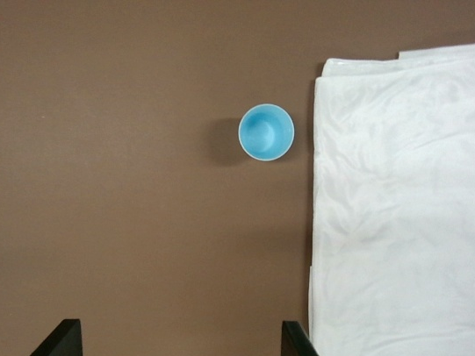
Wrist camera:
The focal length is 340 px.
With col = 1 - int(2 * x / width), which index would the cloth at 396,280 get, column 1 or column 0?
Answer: column 0
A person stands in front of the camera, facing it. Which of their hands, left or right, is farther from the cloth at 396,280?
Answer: right
